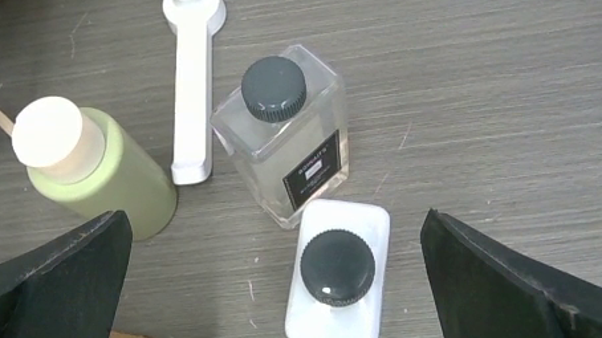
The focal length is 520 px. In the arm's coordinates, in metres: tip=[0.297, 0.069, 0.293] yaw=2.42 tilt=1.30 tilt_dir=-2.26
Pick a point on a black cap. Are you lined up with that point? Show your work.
Black cap: pixel (337, 261)
Going straight down, the gripper lands at: (307, 288)
Gap right in the picture ≈ 0.015 m
Gap up in the picture ≈ 0.012 m
Picture right, in the arm's axes = (cos(yaw), sin(yaw)) = (cos(2.42), sin(2.42)) = (-0.751, 0.661)
Picture up, in the arm's axes = (-sin(yaw), cos(yaw)) = (-0.661, -0.751)
Move = gap right · picture right + gap up · picture up = 0.015 · (-0.751, 0.661) + 0.012 · (-0.661, -0.751) = (-0.019, 0.001) m
Goal = tip + move = (0.297, 0.069) + (-0.019, 0.001) = (0.278, 0.070) m
Length of the move = √((-0.019)² + 0.001²) = 0.019 m
Lined up (within 0.02 m)? 0.019 < 0.02, so yes
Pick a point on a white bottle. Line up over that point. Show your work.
White bottle: pixel (334, 308)
Going straight down, the gripper lands at: (307, 288)
Gap right in the picture ≈ 0.012 m
Gap up in the picture ≈ -0.008 m
Picture right, in the arm's axes = (cos(yaw), sin(yaw)) = (cos(2.42), sin(2.42)) = (-0.751, 0.661)
Picture up, in the arm's axes = (-sin(yaw), cos(yaw)) = (-0.661, -0.751)
Move = gap right · picture right + gap up · picture up = 0.012 · (-0.751, 0.661) + (-0.008) · (-0.661, -0.751) = (-0.004, 0.014) m
Goal = tip + move = (0.297, 0.069) + (-0.004, 0.014) = (0.293, 0.083) m
Length of the move = √((-0.004)² + 0.014²) = 0.015 m
Lined up already (within 0.02 m)? 0.015 < 0.02, so yes
